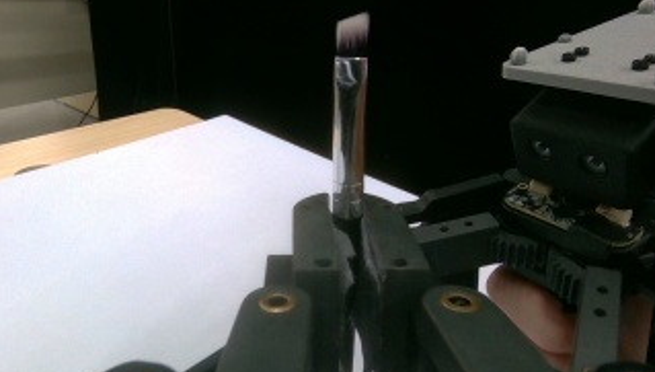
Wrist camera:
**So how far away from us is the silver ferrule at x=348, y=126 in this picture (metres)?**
The depth is 0.092 m.

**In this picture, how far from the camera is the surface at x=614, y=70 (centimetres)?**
Estimated at 15.5 cm.

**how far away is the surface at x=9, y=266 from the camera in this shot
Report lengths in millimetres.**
Looks like 282 mm.

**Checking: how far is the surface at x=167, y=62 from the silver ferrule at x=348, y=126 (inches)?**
roughly 56.6 in

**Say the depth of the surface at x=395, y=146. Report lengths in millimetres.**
I'd say 1047 mm.

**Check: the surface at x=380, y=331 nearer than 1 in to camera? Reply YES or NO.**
NO

